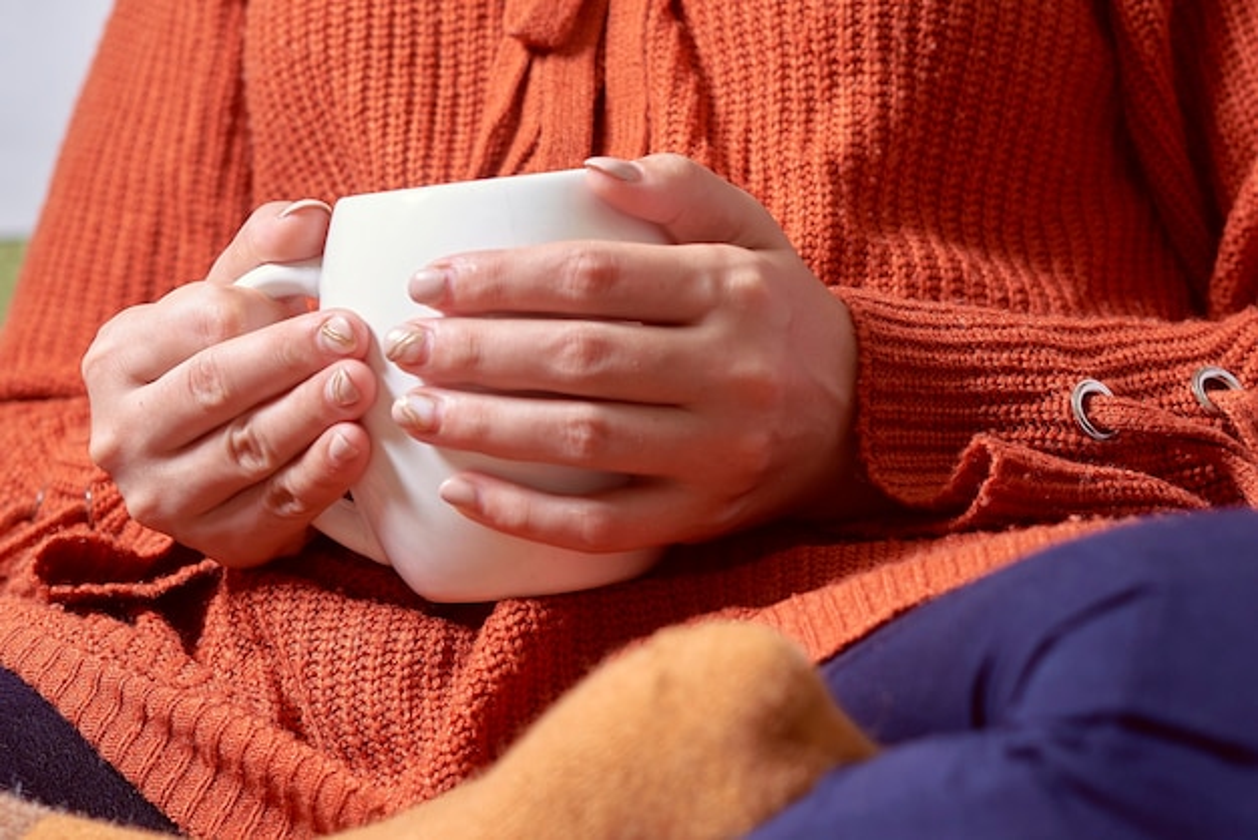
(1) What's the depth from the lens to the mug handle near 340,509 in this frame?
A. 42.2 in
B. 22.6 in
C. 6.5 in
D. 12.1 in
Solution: B. 22.6 in
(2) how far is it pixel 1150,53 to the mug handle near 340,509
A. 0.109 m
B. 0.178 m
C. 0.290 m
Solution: C. 0.290 m
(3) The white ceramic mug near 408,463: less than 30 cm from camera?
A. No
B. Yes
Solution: A. No
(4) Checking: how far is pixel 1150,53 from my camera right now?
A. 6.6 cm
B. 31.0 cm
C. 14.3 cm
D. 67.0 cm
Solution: D. 67.0 cm
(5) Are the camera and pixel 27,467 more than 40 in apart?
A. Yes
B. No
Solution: B. No
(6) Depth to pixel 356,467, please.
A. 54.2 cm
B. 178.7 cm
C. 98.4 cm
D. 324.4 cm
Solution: A. 54.2 cm
